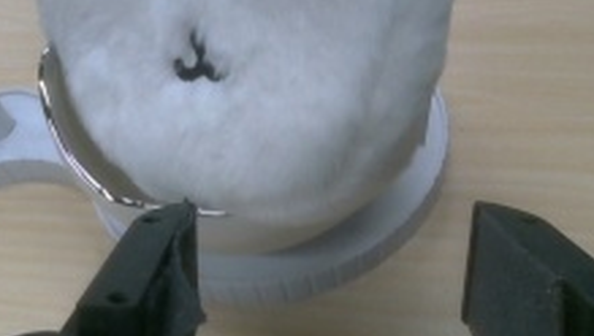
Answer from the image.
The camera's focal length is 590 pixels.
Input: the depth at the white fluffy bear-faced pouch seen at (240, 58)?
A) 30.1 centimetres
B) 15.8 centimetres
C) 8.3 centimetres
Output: B)
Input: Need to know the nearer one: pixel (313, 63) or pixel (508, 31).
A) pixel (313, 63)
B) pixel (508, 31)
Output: A)
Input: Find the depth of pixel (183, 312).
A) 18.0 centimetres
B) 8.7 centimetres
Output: B)
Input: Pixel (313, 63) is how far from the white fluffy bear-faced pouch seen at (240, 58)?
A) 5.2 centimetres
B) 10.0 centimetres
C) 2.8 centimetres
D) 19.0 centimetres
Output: C)
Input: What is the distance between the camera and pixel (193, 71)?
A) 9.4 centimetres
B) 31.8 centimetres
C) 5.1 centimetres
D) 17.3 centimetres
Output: D)
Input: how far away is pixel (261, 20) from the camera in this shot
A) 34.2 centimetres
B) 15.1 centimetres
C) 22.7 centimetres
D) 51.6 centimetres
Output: B)
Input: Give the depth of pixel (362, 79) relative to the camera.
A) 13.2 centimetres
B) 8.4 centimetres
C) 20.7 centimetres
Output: A)
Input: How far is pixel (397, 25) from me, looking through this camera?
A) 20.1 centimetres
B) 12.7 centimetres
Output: B)
